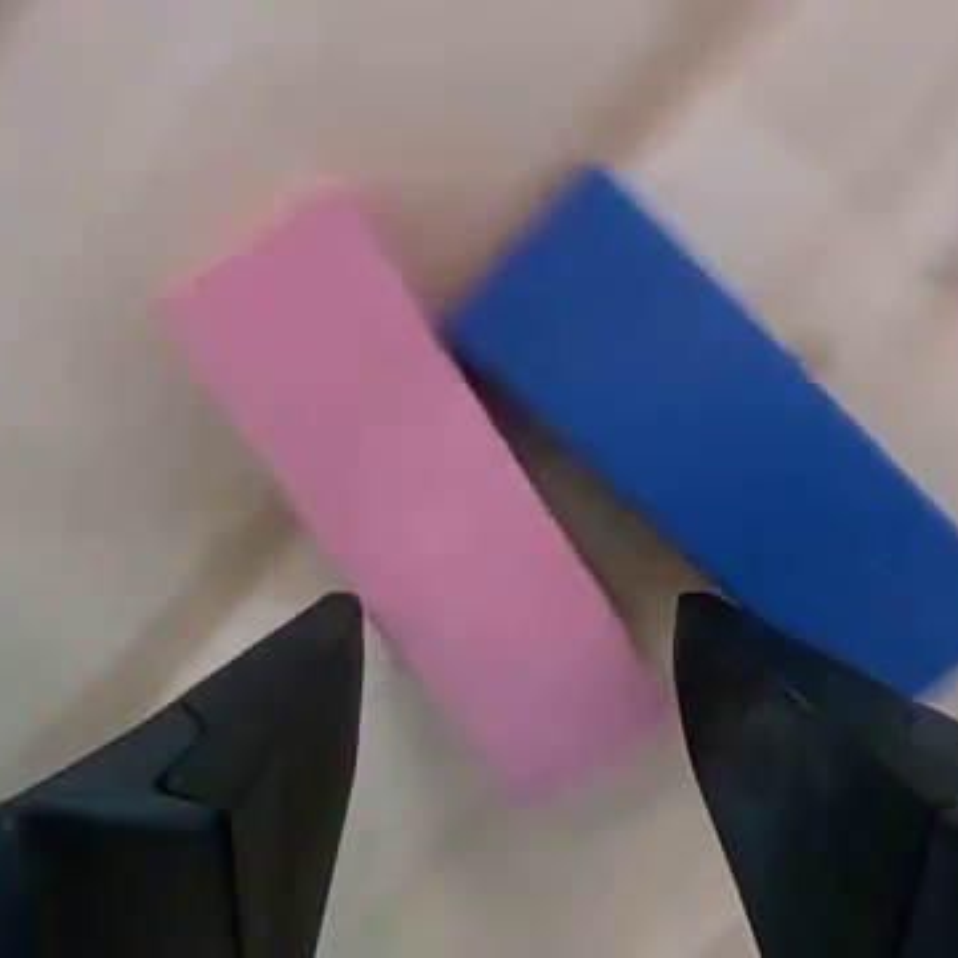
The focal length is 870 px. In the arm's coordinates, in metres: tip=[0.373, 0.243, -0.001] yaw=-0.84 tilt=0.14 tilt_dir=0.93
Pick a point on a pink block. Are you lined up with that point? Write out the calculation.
Pink block: at (392, 480)
Where the gripper would land: (529, 636)
Gap right in the image ≈ -0.015 m
Gap up in the image ≈ 0.023 m
Image right, in the arm's axes = (cos(yaw), sin(yaw)) = (cos(-0.84), sin(-0.84)) = (0.667, -0.745)
Image up, in the arm's axes = (-sin(yaw), cos(yaw)) = (0.745, 0.667)
Move = gap right × image right + gap up × image up = -0.015 × (0.667, -0.745) + 0.023 × (0.745, 0.667) = (0.007, 0.027) m
New position = tip + move = (0.373, 0.243) + (0.007, 0.027) = (0.380, 0.270) m
Distance to move = √(0.007² + 0.027²) = 0.028 m
Lined up (within 0.02 m)? 0.028 ≥ 0.02, so no
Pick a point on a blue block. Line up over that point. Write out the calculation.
Blue block: at (725, 467)
Where the gripper would land: (529, 636)
Gap right in the image ≈ 0.021 m
Gap up in the image ≈ 0.024 m
Image right, in the arm's axes = (cos(yaw), sin(yaw)) = (cos(-0.84), sin(-0.84)) = (0.667, -0.745)
Image up, in the arm's axes = (-sin(yaw), cos(yaw)) = (0.745, 0.667)
Move = gap right × image right + gap up × image up = 0.021 × (0.667, -0.745) + 0.024 × (0.745, 0.667) = (0.032, 0.000) m
New position = tip + move = (0.373, 0.243) + (0.032, 0.000) = (0.405, 0.243) m
Distance to move = √(0.032² + 0.000²) = 0.032 m
Lined up before the move (within 0.02 m)? 0.032 ≥ 0.02, so no
